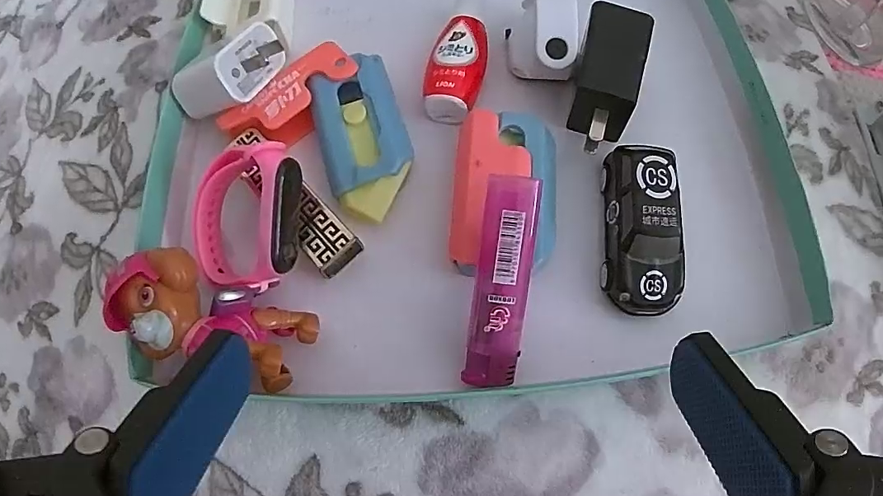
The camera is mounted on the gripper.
- Rotate the picture 90 degrees clockwise. Does the black toy car end up above or below the purple lighter?
- Below
- After img = np.fliplr(img), which side of the black toy car is the red bottle at (454, 71) on, right or left?
- Right
- With a dark bar growing down from the image's top, would the red bottle at (454, 71) stay uncovered longer than the purple lighter?
- No
- Looking from the bottom of the picture upward, is the black toy car seen later than the red bottle at (454, 71)?
- No
